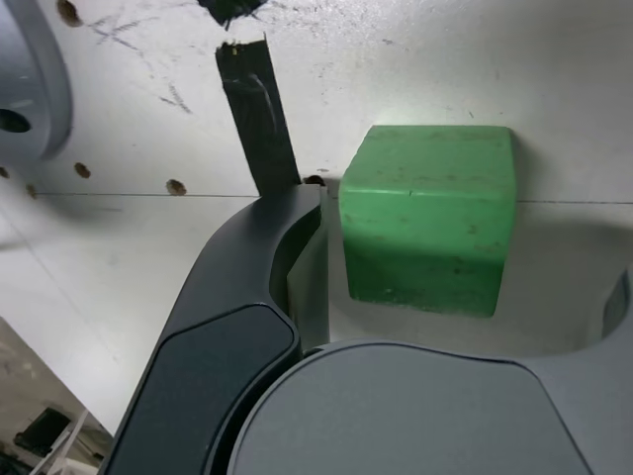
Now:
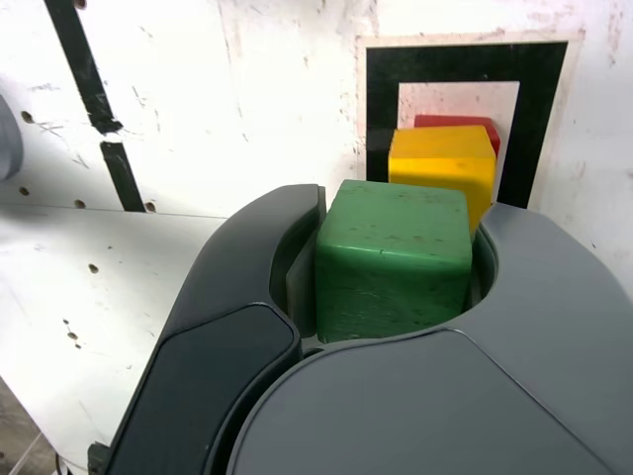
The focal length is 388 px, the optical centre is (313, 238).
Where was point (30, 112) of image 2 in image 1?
[73, 1]
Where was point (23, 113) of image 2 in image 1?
[61, 5]
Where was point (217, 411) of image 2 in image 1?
on the gripper
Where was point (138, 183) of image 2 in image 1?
[296, 135]
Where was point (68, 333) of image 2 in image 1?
hidden
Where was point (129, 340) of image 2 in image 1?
hidden
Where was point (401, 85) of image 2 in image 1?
out of view
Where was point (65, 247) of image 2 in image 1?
[154, 262]
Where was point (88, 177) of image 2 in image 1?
[191, 133]
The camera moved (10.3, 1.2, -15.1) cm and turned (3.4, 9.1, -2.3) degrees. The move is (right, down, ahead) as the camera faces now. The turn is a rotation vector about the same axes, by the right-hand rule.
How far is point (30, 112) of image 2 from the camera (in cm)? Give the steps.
Match in image 1: (73, 1)
Lens distortion: small
Without the rotation = (73, 1) rotated by (-3.4, -9.1, 2.3) degrees = (0, -5)
Disparity in y = -5 − 112 = -117 px
Pixels from centre = -5 − 238 = -243 px
Depth = (focal length × move down − pixels from centre × move ahead) / disparity = (388 × 1.2 − (-243) × (-15.1)) / (-117) = (465.6 − 3669.3) / (-117) = -3203.7 / (-117) = 27.4 cm
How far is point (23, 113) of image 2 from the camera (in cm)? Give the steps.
Match in image 1: (61, 5)
Lens distortion: small
Without the rotation = (61, 5) rotated by (-3.4, -9.1, 2.3) degrees = (-15, -3)
Disparity in y = -3 − 113 = -116 px
Pixels from centre = -3 − 238 = -241 px
Depth = (focal length × move down − pixels from centre × move ahead) / disparity = (388 × 1.2 − (-241) × (-15.1)) / (-116) = (465.6 − 3639.1) / (-116) = -3173.5 / (-116) = 27.4 cm
